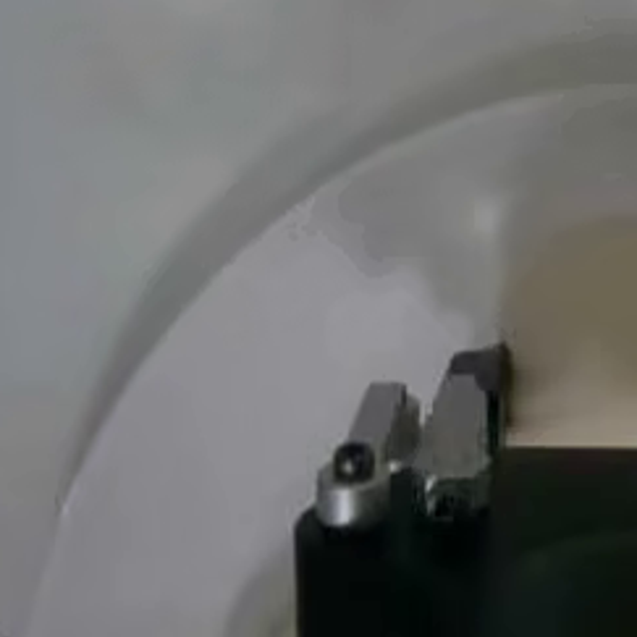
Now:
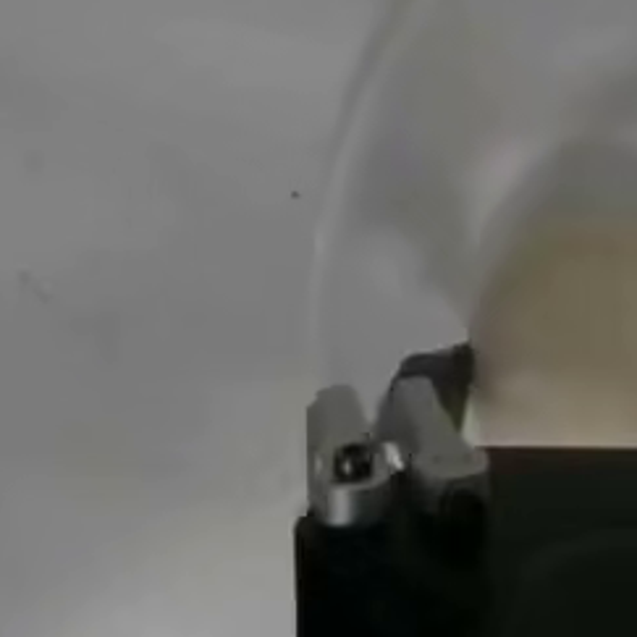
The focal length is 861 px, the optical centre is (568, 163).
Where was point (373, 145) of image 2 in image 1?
[80, 561]
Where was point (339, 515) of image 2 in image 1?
on the gripper
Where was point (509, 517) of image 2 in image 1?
on the gripper
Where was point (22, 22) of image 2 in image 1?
out of view
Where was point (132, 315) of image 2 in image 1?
out of view
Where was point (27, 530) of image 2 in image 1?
out of view
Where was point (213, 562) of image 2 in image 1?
out of view
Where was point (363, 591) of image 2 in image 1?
on the gripper
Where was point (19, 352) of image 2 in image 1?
out of view
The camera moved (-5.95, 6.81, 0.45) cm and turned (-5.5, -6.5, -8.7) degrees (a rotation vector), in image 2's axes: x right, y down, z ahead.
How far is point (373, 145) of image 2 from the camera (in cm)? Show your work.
Same point in image 1: (80, 561)
Lens distortion: small
Corrected for the turn = (80, 561) rotated by (5.5, 6.5, 8.7) degrees = (172, 383)
Parallax in y = 383 − 145 = 238 px
Pixels from centre = 383 − 163 = 220 px
Depth = (focal length × move down − pixels from centre × move ahead) ÷ parallax = (861 × 6.81 − 220 × 0.45) ÷ 238 = (5863.41 − 99) ÷ 238 = 5764.41 ÷ 238 = 24.2 cm
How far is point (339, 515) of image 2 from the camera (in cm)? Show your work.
Same point in image 1: it moves with the camera, so can't triangulate
Depth by eye ≈ 13.9 cm
